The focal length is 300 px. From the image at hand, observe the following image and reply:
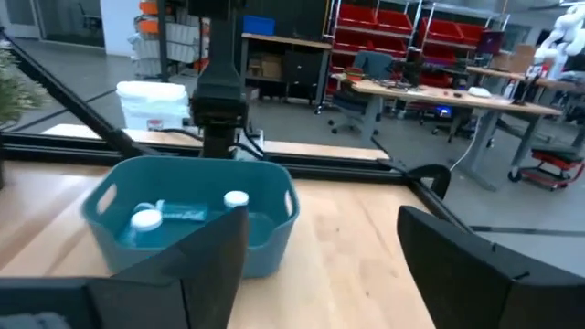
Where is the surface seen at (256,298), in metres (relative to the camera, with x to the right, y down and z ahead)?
(-0.037, 0.132, 0.293)

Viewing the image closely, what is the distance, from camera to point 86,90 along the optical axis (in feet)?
10.905

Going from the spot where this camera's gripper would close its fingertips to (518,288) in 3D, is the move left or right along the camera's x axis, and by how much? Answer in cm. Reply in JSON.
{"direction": "right", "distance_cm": 3.2}

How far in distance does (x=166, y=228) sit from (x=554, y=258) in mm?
2414

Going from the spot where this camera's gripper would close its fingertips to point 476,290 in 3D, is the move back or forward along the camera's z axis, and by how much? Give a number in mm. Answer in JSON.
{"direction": "back", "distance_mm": 43}

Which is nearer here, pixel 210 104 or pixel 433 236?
pixel 433 236

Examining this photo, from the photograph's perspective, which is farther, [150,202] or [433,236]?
[150,202]

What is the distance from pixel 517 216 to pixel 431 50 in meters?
2.668

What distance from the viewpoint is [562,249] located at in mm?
1963

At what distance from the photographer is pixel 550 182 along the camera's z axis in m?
2.871

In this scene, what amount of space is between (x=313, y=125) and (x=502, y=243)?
233.3 cm

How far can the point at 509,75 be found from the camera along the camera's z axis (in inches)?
114.20

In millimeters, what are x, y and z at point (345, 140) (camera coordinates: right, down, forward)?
(579, -290, 3336)

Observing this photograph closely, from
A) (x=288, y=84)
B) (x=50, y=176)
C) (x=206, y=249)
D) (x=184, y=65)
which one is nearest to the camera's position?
(x=206, y=249)

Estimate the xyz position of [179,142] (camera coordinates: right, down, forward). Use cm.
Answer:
(-23.5, -4.9, 60.7)

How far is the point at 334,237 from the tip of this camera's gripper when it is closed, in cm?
30.3

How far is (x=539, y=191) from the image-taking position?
281.7 centimetres

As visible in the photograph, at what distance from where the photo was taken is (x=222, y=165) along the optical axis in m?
0.387

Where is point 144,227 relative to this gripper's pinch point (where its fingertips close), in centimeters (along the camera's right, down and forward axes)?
(-15.2, 4.0, 17.0)

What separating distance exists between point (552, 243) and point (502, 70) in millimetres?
2116

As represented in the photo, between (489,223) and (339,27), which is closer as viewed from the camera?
(489,223)

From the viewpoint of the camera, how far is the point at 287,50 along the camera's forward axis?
3.990m

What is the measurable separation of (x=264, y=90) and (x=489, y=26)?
347.8 cm

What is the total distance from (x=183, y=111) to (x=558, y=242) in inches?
110.26

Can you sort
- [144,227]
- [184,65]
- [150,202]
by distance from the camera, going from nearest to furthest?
[144,227], [150,202], [184,65]

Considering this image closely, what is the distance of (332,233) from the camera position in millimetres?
405

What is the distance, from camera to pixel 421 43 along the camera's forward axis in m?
4.046
